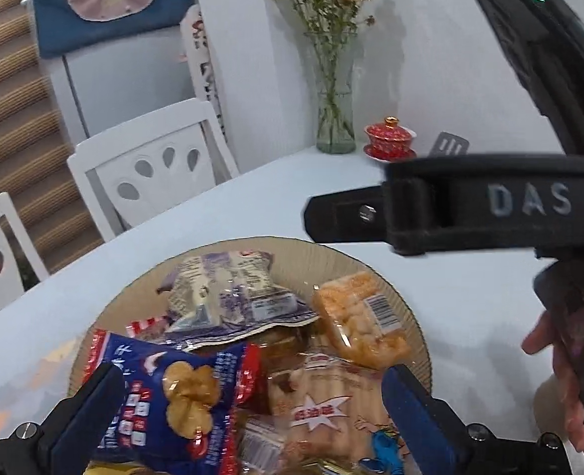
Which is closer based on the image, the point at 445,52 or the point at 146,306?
the point at 146,306

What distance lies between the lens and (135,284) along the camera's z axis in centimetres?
26.3

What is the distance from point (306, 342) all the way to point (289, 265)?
0.087m

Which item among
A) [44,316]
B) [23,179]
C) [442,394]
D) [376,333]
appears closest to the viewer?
[376,333]

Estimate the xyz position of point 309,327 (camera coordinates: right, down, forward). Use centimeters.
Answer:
(1.5, 7.0, 23.3)

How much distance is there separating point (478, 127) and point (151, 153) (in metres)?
0.709

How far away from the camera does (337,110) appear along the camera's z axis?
0.671m

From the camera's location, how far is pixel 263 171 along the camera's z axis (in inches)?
25.86

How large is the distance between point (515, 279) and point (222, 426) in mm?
413

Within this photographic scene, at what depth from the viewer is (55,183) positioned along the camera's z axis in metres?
1.235

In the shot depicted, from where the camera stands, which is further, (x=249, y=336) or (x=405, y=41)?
(x=405, y=41)

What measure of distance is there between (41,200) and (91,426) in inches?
66.35

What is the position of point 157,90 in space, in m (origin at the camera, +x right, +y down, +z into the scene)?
(-0.445, -0.532, 0.922)

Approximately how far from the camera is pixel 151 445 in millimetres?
123

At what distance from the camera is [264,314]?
22.2 cm

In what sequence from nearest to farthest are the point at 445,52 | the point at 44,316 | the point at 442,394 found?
1. the point at 442,394
2. the point at 44,316
3. the point at 445,52

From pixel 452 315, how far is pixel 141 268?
419 mm

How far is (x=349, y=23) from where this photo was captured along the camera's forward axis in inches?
21.08

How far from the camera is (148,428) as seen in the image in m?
0.128

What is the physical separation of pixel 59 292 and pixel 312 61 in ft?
2.286

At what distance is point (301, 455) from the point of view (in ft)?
0.403

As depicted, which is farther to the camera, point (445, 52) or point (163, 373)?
point (445, 52)

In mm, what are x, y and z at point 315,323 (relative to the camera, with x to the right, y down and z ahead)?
(19, 65, 230)
